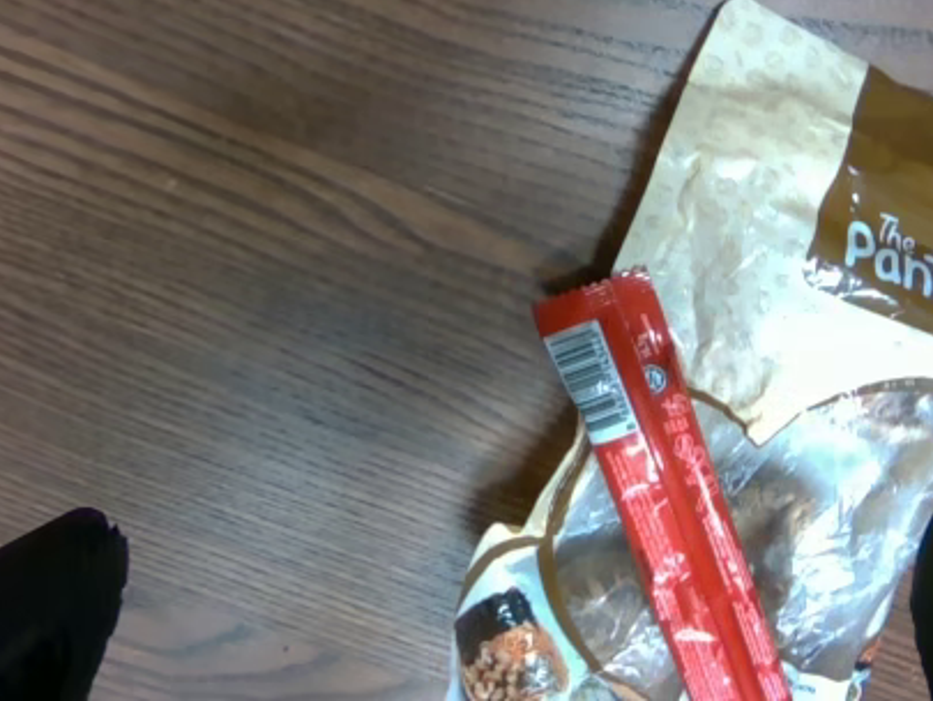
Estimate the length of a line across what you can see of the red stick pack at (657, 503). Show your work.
True size: about 2.7 cm
Endpoints: (622, 517), (717, 482)
Size in the image = sqrt((717 - 622)^2 + (517 - 482)^2) = 101 px
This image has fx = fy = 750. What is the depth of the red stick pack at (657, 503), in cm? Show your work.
Distance from the camera = focal length * true size / size in the image = 750 * 2.7 / 101 = 20.0 cm
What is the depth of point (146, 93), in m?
0.202
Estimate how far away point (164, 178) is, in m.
0.209
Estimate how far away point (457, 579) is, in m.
0.247
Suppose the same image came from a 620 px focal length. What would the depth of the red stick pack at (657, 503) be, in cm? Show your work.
Distance from the camera = focal length * true size / size in the image = 620 * 2.7 / 101 = 16.6 cm
